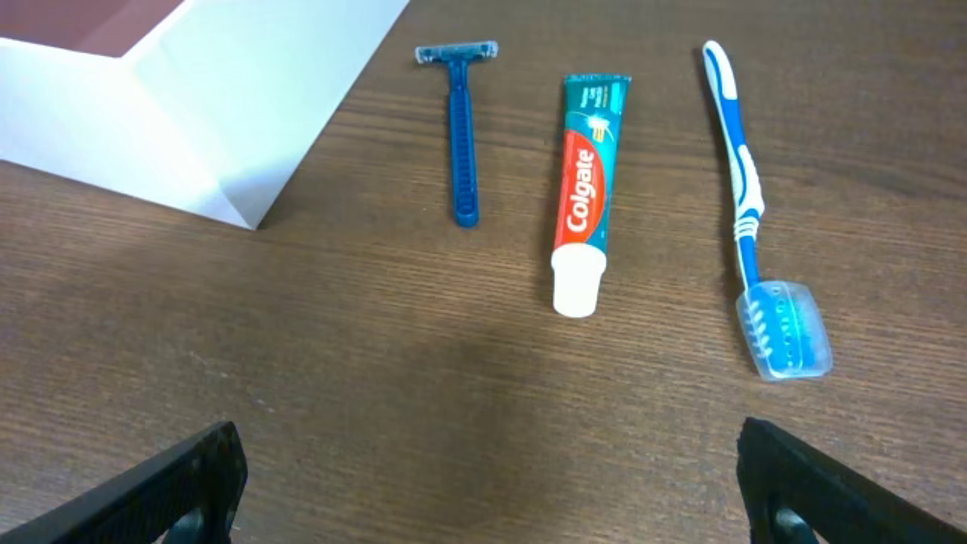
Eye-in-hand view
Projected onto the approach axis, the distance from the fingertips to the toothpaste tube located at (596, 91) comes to 19 cm.
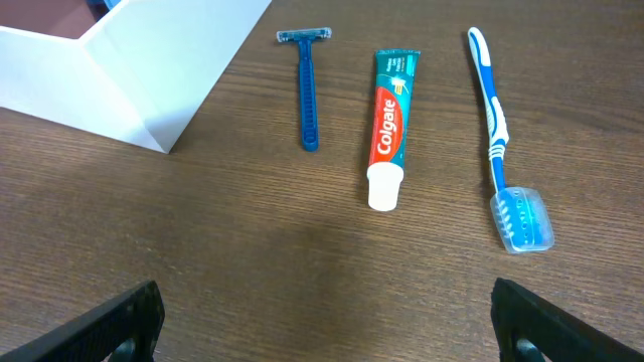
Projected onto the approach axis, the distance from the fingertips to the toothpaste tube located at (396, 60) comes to 19 cm.
